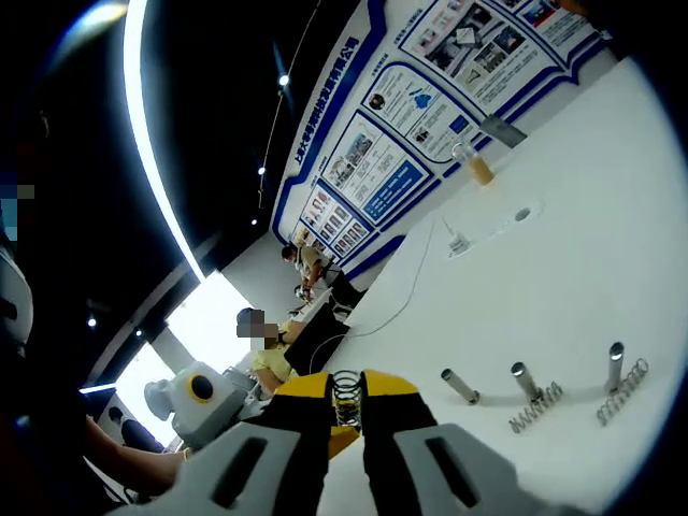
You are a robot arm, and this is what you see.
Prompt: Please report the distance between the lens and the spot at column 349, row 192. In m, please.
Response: It's roughly 2.940 metres from the lens.

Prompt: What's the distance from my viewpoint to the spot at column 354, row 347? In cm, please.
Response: I'd say 57.2 centimetres.

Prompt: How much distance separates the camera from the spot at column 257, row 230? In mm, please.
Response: Around 4924 millimetres.

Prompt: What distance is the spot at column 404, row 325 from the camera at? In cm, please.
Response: Looks like 45.0 centimetres.

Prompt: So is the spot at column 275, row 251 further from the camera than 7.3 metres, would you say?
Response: No

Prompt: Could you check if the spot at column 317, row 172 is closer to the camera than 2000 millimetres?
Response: No

